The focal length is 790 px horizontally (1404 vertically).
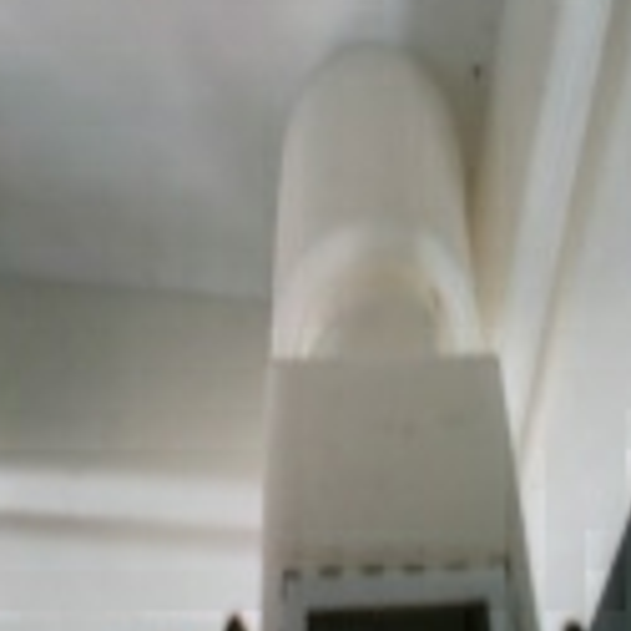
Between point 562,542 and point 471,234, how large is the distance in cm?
3.7

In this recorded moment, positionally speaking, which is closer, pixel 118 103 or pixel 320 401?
pixel 320 401

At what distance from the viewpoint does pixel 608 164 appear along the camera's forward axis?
0.371ft

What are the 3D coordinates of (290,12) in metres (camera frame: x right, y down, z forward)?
(-0.004, -0.029, 0.134)

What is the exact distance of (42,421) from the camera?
0.473 ft

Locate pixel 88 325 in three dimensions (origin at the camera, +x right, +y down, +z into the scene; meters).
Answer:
(-0.043, 0.001, 0.154)

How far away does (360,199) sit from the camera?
0.12 m

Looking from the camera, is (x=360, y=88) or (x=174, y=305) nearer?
(x=360, y=88)

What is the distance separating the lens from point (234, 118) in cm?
14.3

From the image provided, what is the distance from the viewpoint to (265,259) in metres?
0.16

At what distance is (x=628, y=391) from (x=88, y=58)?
97mm

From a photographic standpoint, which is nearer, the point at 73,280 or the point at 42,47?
the point at 42,47

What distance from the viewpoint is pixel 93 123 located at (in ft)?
0.47

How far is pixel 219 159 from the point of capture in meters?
0.15

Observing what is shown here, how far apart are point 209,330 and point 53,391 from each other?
2.9 centimetres

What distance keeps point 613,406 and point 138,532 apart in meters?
0.08

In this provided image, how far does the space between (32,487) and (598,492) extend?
100 mm

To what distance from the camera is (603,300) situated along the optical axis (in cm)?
12.4

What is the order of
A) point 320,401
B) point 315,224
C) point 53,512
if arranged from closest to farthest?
1. point 320,401
2. point 315,224
3. point 53,512

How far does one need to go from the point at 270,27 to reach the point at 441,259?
0.04 metres

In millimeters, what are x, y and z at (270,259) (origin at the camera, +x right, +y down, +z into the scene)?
(-9, -6, 156)

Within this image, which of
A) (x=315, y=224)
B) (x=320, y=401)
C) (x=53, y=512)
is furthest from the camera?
(x=53, y=512)

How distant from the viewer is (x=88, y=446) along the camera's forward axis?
143mm
